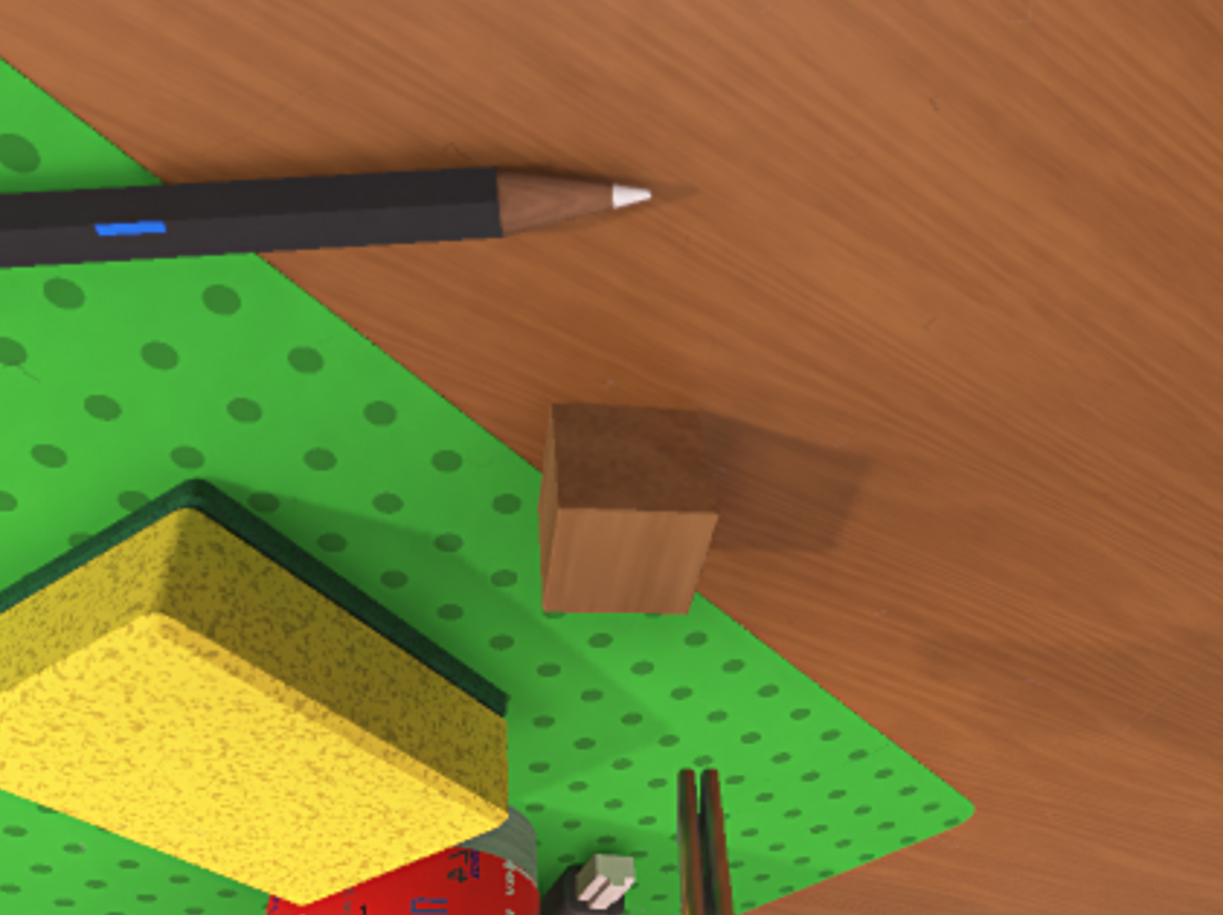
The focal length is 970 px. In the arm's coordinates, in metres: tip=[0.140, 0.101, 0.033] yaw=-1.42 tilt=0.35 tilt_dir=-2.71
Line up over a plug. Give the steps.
Plug: at (582, 904)
Going straight down, the gripper lands at: (664, 589)
Error right in the image ≈ -0.024 m
Error up in the image ≈ -0.123 m
Image right, in the arm's axes = (cos(yaw), sin(yaw)) = (cos(-1.42), sin(-1.42)) = (0.150, -0.989)
Image up, in the arm's axes = (-sin(yaw), cos(yaw)) = (0.989, 0.150)
Move = error right · image right + error up · image up = -0.024 · (0.150, -0.989) + (-0.123) · (0.989, 0.150) = (-0.125, 0.005) m
Target = tip + move = (0.140, 0.101) + (-0.125, 0.005) = (0.015, 0.106) m
Distance to move = √((-0.125)² + 0.005²) = 0.125 m
Lined up already (within 0.02 m)? 0.125 ≥ 0.02, so no
